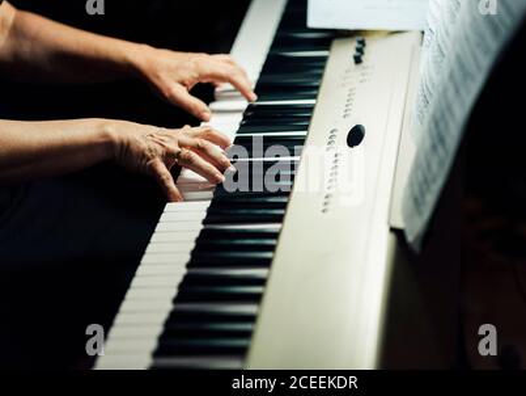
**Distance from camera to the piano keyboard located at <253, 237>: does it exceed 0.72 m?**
yes

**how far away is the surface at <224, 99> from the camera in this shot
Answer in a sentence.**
The camera is 1.49 m from the surface at <224, 99>.

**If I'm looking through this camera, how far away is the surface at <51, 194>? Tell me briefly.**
Looks like 1.49 m.

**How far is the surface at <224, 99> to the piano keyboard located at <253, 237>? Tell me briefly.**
About 0.35 m apart.

